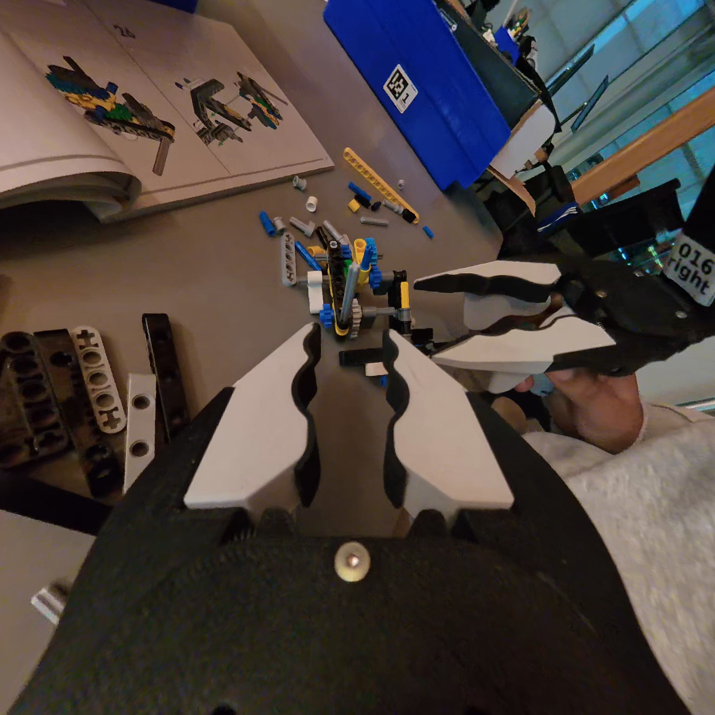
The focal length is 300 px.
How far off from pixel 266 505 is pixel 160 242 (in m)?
0.133

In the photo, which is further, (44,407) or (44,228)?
(44,228)

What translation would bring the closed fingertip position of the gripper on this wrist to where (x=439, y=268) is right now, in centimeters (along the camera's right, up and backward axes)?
(9.1, 8.4, -17.9)

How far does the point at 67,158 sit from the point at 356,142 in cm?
28.4

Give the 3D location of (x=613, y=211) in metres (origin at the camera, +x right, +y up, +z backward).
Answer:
(1.104, 0.628, -1.292)

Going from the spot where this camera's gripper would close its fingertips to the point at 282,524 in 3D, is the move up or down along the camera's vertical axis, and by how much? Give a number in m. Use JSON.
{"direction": "down", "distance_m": 0.047}

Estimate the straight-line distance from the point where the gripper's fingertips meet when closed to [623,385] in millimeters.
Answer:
211

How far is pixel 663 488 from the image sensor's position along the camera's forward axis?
0.184m

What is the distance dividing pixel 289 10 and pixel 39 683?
1.682 feet

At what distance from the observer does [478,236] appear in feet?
1.552

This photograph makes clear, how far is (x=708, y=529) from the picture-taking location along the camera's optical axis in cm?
16.1

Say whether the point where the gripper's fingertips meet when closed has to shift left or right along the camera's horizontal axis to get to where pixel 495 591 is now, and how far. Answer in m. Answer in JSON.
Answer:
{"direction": "right", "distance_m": 0.021}

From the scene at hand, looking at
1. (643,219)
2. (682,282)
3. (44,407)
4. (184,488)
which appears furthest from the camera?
(643,219)

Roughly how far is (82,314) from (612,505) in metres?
0.291

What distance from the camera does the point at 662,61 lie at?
4.159m

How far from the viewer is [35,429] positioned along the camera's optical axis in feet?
0.282

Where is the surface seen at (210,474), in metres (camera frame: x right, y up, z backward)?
(-0.033, -0.027, -0.068)

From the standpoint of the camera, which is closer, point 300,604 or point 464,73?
point 300,604

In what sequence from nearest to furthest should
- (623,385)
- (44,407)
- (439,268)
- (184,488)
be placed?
(184,488) < (44,407) < (623,385) < (439,268)

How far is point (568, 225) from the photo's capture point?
1407 millimetres

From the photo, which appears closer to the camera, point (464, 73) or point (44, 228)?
point (44, 228)

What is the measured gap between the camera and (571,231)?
1.455m

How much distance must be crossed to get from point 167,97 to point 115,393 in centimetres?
17.2

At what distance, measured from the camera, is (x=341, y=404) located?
0.172 metres

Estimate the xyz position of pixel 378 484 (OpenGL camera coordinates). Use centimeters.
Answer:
(1.2, -7.1, -16.8)

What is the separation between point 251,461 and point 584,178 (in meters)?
2.986

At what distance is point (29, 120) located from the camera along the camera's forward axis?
0.095 meters
